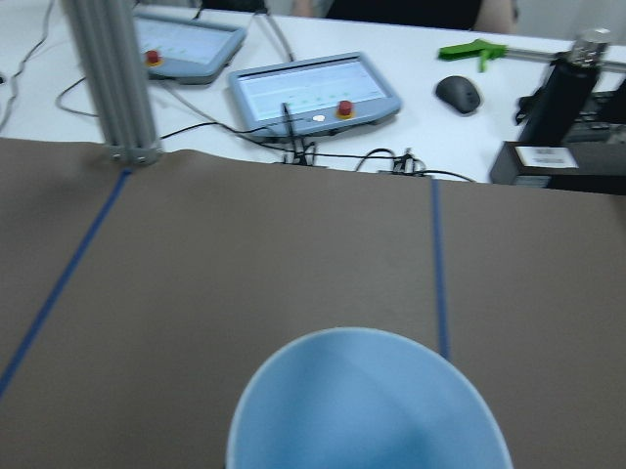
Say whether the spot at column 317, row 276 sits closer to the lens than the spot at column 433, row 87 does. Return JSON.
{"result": true}

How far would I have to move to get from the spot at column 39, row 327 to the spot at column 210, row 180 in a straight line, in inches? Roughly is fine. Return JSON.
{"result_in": 11}

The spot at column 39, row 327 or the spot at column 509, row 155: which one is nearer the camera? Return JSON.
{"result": "spot at column 39, row 327"}

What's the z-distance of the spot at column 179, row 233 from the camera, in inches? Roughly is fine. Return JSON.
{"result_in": 22}

